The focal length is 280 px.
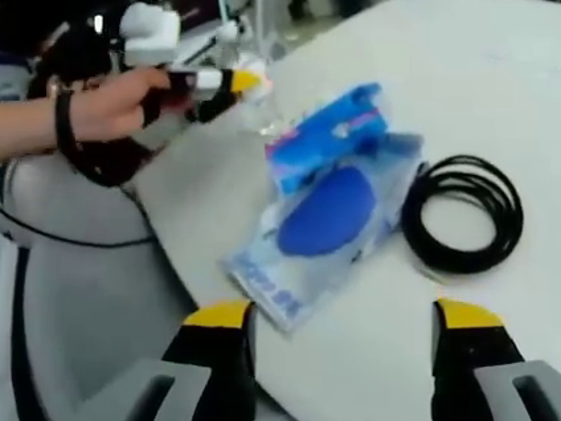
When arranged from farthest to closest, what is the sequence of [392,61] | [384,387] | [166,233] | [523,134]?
[392,61], [166,233], [523,134], [384,387]

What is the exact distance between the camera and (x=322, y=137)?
10.35 inches

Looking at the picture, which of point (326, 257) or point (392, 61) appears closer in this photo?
point (326, 257)

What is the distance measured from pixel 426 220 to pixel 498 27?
546 millimetres

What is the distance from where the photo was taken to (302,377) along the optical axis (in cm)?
18.5

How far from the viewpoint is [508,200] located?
17.6cm

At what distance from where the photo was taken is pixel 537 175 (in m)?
0.18

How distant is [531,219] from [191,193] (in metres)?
0.41

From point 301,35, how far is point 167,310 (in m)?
3.78

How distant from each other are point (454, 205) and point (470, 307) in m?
0.16

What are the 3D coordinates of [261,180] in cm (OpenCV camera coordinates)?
(-2.4, -3.7, 34.8)

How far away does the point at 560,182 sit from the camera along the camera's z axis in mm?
163

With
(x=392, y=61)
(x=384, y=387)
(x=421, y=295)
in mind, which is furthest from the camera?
(x=392, y=61)

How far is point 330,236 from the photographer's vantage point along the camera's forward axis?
240 millimetres

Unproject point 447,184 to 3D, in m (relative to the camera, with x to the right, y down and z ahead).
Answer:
(0.148, -0.021, 0.218)

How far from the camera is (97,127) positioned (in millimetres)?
244

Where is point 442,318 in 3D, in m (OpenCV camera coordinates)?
(0.054, 0.040, 0.081)

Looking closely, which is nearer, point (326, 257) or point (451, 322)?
point (451, 322)

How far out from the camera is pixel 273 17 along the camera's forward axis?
4.353 ft

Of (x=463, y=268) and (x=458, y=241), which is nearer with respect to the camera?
(x=463, y=268)

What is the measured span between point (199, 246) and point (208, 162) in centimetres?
16.5

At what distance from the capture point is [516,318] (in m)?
0.13

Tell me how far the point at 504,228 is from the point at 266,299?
0.20 m
